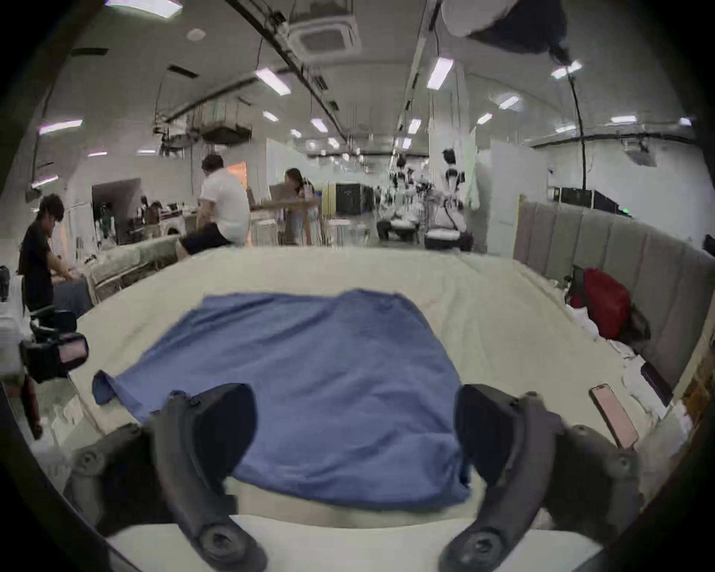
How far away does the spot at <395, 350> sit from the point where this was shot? I'd say 14.4 inches.
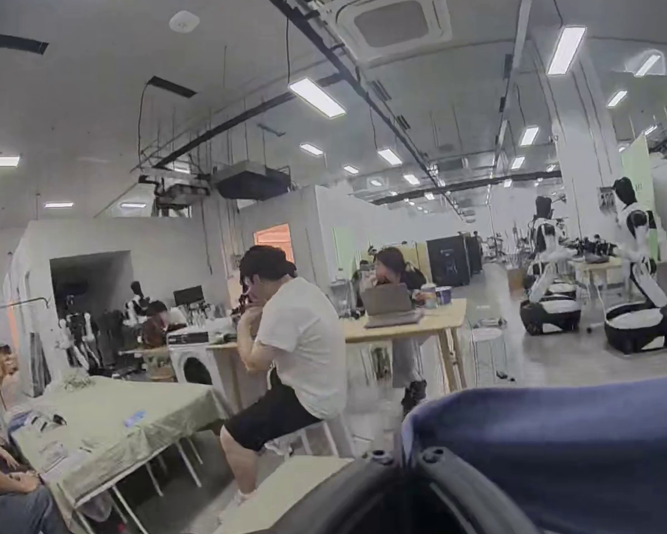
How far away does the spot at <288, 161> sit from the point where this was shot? I'd say 300.0 inches.
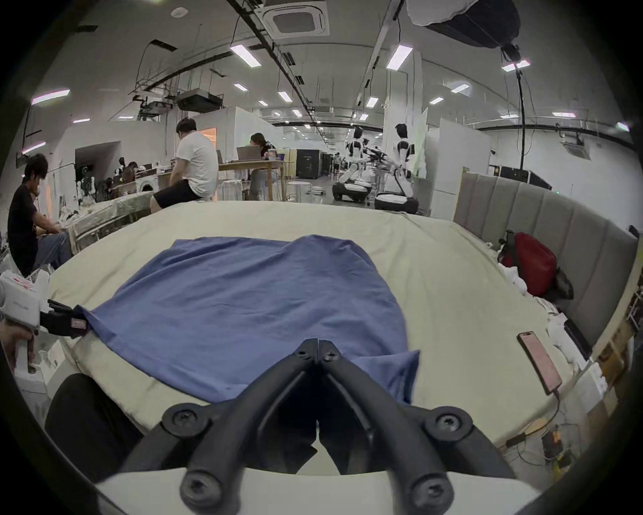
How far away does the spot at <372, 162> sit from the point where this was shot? I'd say 128.7 inches.
